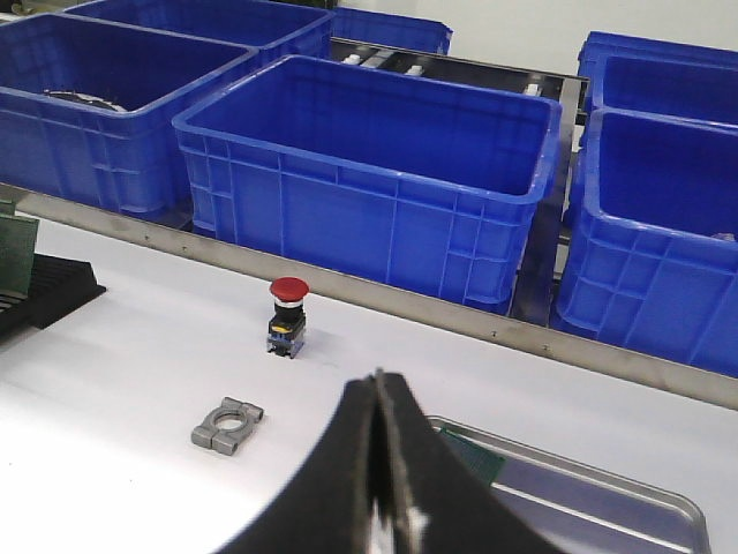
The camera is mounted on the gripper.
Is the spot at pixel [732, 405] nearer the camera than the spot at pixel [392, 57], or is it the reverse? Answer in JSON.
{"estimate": "spot at pixel [732, 405]"}
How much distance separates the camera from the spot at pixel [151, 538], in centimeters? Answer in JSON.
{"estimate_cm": 39.4}
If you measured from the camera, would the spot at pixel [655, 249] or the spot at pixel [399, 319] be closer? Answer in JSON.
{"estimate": "spot at pixel [655, 249]"}
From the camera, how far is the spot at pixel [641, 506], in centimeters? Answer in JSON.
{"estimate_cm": 46.1}
